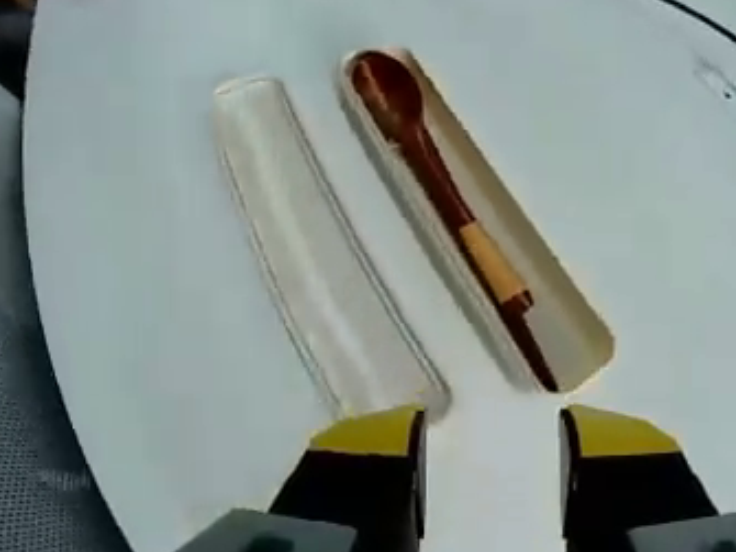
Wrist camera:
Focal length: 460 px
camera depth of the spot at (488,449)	8.5 in
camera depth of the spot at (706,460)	8.2 in
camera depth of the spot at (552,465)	8.4 in
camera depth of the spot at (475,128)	11.4 in
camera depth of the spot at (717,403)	8.7 in
